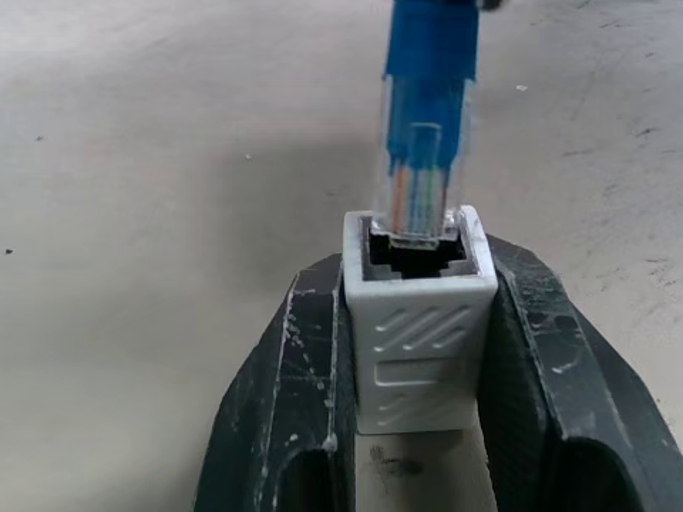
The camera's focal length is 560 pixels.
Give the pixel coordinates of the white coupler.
(421, 317)
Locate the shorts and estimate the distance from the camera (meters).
This photo doesn't show any shorts.
